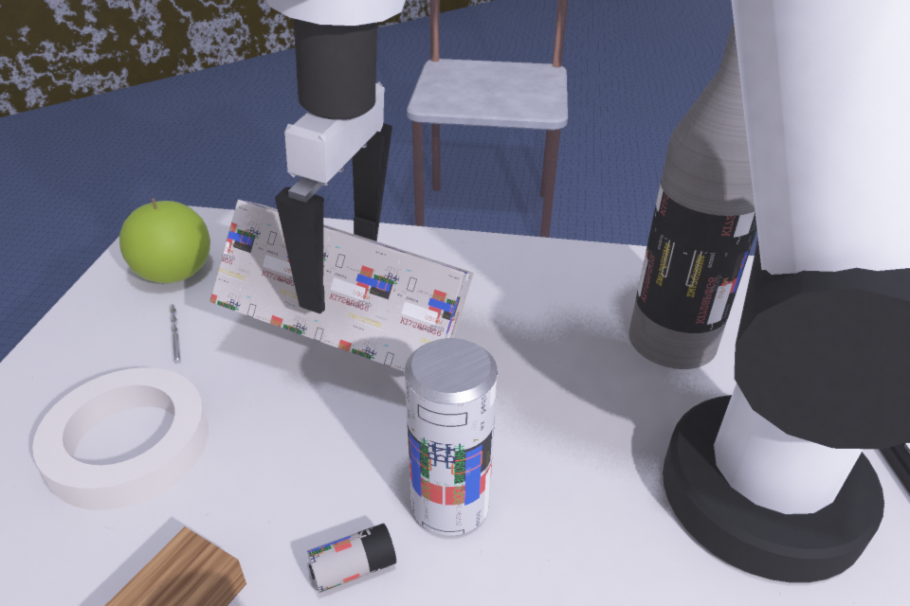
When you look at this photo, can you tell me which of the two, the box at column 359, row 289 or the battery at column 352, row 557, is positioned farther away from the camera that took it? box
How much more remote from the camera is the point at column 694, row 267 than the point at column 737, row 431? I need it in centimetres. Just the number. 8.8
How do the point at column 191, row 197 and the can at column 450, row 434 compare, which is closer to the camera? can at column 450, row 434
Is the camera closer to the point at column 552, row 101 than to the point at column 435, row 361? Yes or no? No.
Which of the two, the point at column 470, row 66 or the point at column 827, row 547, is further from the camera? point at column 470, row 66
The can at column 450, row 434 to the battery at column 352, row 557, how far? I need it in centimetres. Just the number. 10.4
